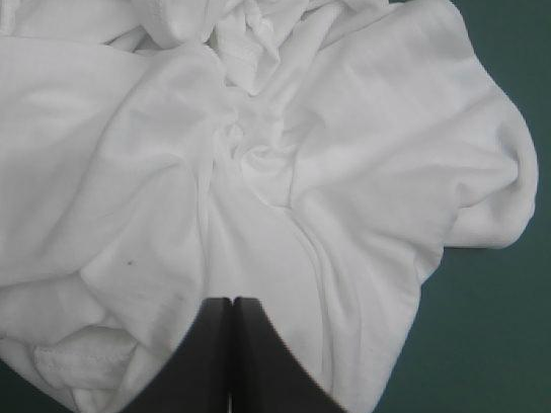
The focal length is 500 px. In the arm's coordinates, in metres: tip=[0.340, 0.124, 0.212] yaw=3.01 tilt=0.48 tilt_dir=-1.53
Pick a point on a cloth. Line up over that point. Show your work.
Cloth: pixel (250, 177)
Going straight down, the gripper lands at: (249, 295)
Offset right in the image ≈ 0.000 m
Offset up in the image ≈ 0.058 m
Image right, in the arm's axes = (cos(yaw), sin(yaw)) = (cos(3.01), sin(3.01)) = (-0.991, 0.131)
Image up, in the arm's axes = (-sin(yaw), cos(yaw)) = (-0.131, -0.991)
Move = offset right × image right + offset up × image up = 0.000 × (-0.991, 0.131) + 0.058 × (-0.131, -0.991) = (-0.008, -0.057) m
Target = tip + move = (0.340, 0.124) + (-0.008, -0.057) = (0.332, 0.067) m
Length of the move = √((-0.008)² + (-0.057)²) = 0.058 m
Lined up already (within 0.02 m)? 0.058 ≥ 0.02, so no
